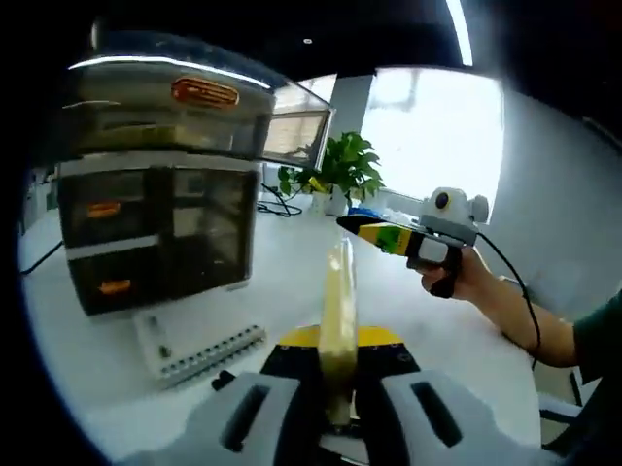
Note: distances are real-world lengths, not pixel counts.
Q: Based on this photo, what's the distance between pixel (363, 290) and pixel (392, 286)? No need to be exact.
A: Somewhere around 61mm.
Q: Based on this photo, what's the distance between pixel (303, 229) and pixel (275, 154)? No need to be exact.
A: Somewhere around 430mm.
Q: Based on this photo, what's the distance between pixel (311, 221) and pixel (219, 313)? No need to be exact.
A: Somewhere around 508mm.
Q: How far does the camera sit from pixel (277, 237)? No need to be exact.
A: Roughly 444mm from the viewpoint.
Q: Compute the depth of pixel (311, 221) in camera coordinates. No need to be exact.
A: That's 658mm.
Q: How far does pixel (392, 286) lie from the point of view of this shot? No need to be exact.
A: Close to 325mm.
